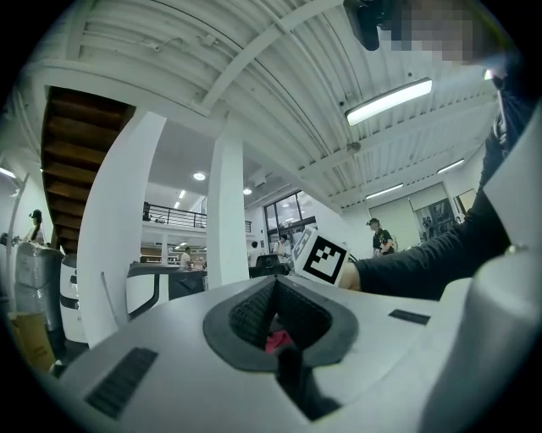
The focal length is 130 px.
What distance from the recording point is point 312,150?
6.594ft

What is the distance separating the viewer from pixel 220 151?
1.084 metres

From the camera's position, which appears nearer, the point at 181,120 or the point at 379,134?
the point at 181,120

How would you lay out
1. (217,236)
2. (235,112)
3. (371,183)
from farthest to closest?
(371,183)
(235,112)
(217,236)

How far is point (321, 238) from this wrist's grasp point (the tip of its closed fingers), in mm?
89

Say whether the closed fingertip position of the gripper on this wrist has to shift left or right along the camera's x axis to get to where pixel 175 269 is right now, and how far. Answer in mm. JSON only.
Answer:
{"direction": "left", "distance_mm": 837}

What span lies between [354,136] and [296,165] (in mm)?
1137

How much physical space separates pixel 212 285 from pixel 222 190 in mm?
696

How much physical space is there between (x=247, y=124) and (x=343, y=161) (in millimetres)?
1658

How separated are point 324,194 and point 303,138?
211.6cm

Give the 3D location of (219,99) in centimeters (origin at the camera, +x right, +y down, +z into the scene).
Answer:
(-59.7, -124.6, 106.3)

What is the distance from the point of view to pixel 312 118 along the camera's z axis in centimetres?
142.2

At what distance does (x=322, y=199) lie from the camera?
342.1cm

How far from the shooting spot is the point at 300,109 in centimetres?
129.8

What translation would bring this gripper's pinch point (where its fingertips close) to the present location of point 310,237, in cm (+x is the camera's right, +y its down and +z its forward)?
(4.3, -1.8, 6.6)

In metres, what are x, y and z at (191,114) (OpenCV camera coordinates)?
(-0.803, -0.959, 0.934)

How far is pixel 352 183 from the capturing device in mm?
3199

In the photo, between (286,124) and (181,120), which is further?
(286,124)

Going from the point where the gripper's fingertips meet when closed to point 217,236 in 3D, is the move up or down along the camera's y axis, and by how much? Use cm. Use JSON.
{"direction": "down", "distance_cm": 10.9}

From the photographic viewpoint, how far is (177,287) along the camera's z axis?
31.79 inches

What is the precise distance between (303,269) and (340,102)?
1.905 metres

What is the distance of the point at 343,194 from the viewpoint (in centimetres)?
366.9

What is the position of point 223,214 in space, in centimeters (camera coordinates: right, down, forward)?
(-35.9, 1.3, 86.4)

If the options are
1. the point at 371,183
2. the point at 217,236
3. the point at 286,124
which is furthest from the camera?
the point at 371,183

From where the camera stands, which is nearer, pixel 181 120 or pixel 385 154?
pixel 181 120

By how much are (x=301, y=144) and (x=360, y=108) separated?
40.15 inches

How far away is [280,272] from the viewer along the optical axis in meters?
1.776
